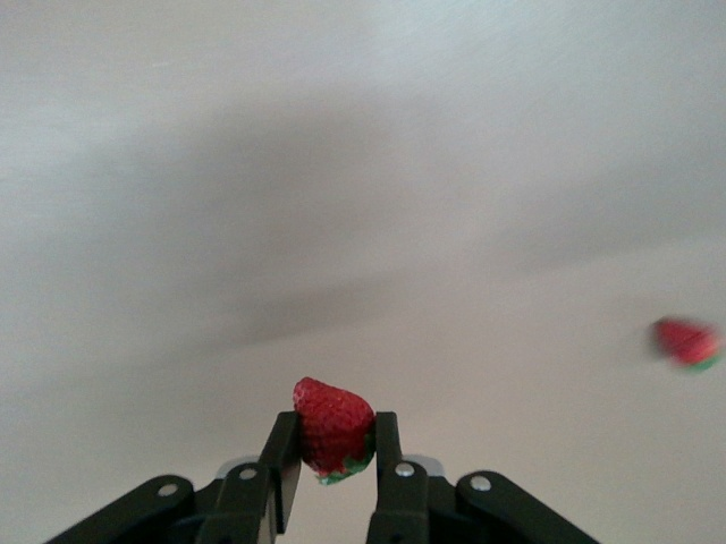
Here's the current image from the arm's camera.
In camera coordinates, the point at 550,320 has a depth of 12.2 inches.
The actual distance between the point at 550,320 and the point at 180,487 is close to 10.5 inches.
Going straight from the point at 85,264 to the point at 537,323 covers 12.4 inches.
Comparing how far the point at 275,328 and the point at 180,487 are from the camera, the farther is the point at 275,328.
